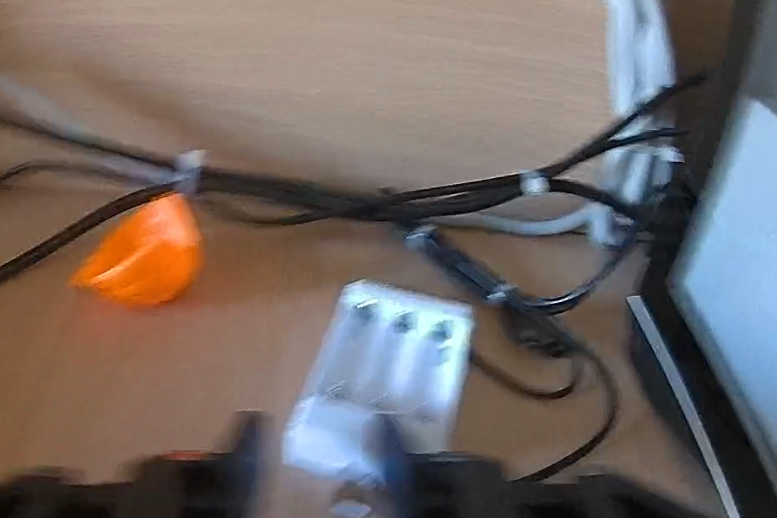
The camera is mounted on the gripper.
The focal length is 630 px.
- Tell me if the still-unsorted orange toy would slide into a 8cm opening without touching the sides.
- Yes
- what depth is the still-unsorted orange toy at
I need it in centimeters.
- About 23.5cm
